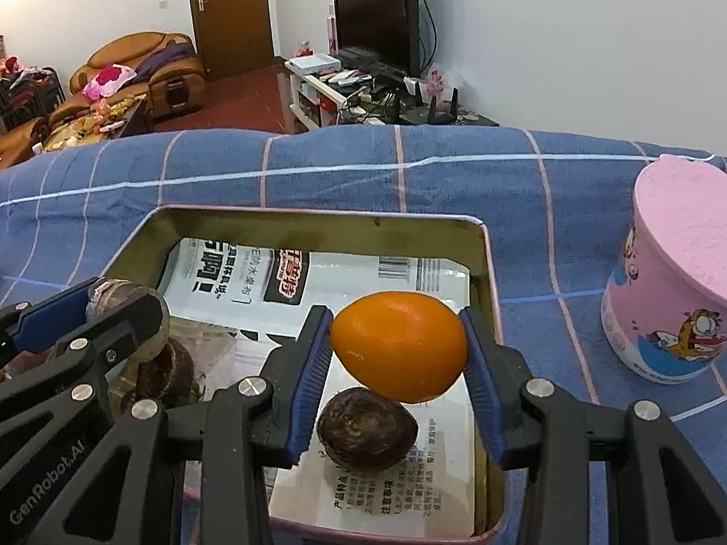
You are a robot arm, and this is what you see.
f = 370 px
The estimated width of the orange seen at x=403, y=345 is 3.8 cm.
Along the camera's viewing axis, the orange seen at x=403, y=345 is 9.3 cm out.
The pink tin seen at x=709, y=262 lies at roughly 10.8 cm from the camera.
